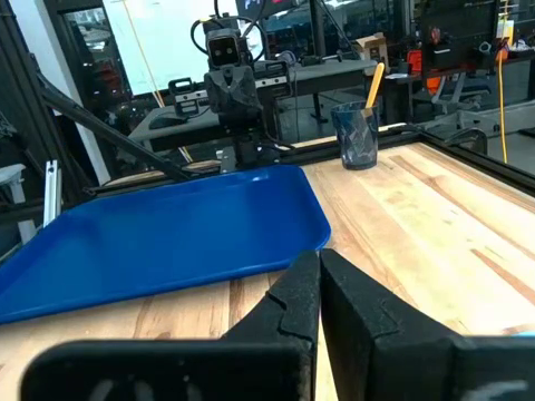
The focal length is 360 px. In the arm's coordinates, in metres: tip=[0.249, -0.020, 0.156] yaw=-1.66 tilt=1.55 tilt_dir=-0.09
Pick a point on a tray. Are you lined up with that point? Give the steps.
Tray: pixel (216, 228)
Where the gripper would land, going straight down: below the picture
Error right in the picture ≈ -0.142 m
Error up in the picture ≈ 0.395 m
Picture right, in the arm's axes = (cos(yaw), sin(yaw)) = (cos(-1.66), sin(-1.66)) = (-0.089, -0.996)
Picture up, in the arm's axes = (-sin(yaw), cos(yaw)) = (0.996, -0.089)
Move = error right × picture right + error up × picture up = -0.142 × (-0.089, -0.996) + 0.395 × (0.996, -0.089) = (0.406, 0.106) m
New position = tip + move = (0.249, -0.020) + (0.406, 0.106) = (0.655, 0.086) m
Distance to move = √(0.406² + 0.106²) = 0.420 m
Lined up (within 0.02 m)? 0.420 ≥ 0.02, so no
